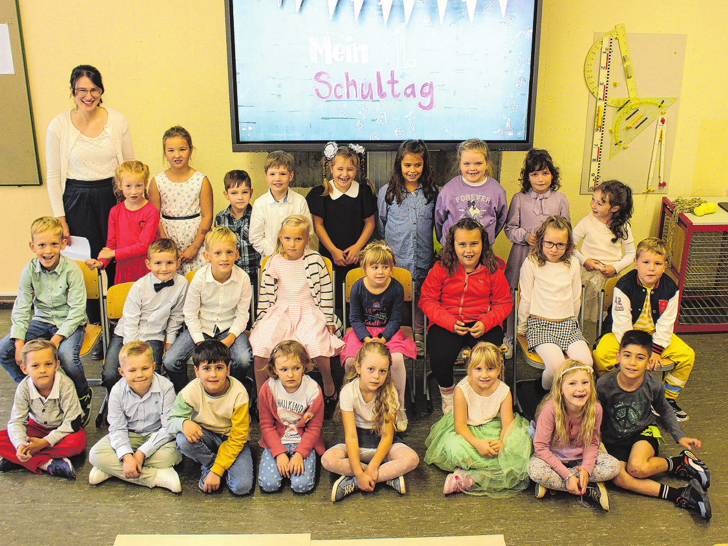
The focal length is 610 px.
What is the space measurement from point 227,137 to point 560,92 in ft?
7.59

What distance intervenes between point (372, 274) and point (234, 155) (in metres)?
1.72

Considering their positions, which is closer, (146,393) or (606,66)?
(146,393)

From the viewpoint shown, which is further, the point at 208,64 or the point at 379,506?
the point at 208,64

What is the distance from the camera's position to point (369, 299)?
124 inches

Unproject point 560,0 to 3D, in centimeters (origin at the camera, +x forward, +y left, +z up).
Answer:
(402, -129, 180)

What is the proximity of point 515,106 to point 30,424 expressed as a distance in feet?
10.7

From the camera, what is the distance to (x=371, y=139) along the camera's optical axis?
3933mm

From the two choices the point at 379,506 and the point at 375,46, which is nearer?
the point at 379,506

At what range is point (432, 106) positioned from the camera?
3892 mm

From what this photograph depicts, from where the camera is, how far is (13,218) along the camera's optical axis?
4371 millimetres

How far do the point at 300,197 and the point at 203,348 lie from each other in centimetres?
123

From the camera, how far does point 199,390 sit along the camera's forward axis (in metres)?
2.68

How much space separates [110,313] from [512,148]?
103 inches

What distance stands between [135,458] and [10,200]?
2691mm

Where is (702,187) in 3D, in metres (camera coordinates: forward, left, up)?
(4.39, -2.43, 0.62)

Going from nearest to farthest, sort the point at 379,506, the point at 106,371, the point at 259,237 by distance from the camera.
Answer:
the point at 379,506, the point at 106,371, the point at 259,237

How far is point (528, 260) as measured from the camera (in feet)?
10.8

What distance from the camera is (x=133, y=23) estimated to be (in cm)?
401

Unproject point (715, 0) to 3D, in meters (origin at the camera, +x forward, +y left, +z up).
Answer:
(4.06, -2.33, 1.81)

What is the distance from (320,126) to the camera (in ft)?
12.8

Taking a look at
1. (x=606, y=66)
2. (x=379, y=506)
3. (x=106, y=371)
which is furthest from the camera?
(x=606, y=66)

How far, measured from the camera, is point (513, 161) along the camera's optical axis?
14.0 ft
